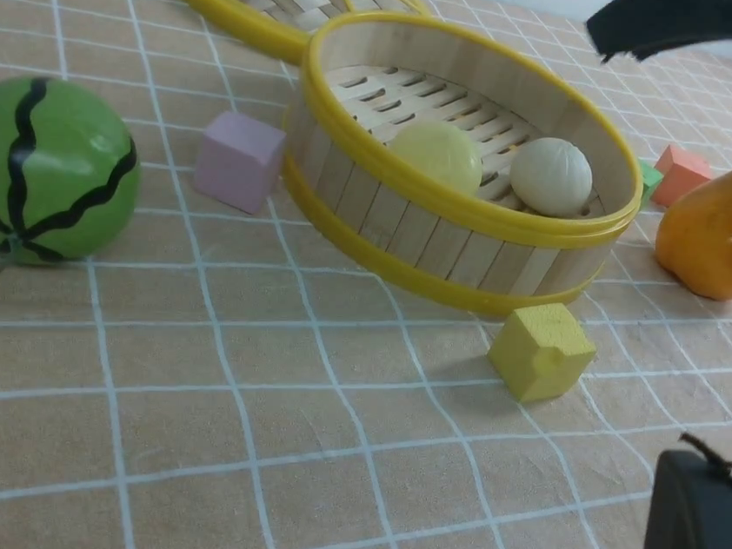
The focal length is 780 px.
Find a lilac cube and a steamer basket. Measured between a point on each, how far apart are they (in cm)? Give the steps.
Lilac cube: pixel (240, 155), depth: about 40.2 cm
Steamer basket: pixel (398, 69), depth: about 55.4 cm
Gap in the image plane: about 11.9 cm
Depth gap = 55.4 - 40.2 = 15.2 cm
Straight-line distance = sqrt(gap in the image plane^2 + depth gap^2) = sqrt(11.9^2 + 15.2^2) = 19.3 cm
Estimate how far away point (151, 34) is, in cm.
51.9
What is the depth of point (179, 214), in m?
0.404
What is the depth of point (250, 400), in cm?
33.6
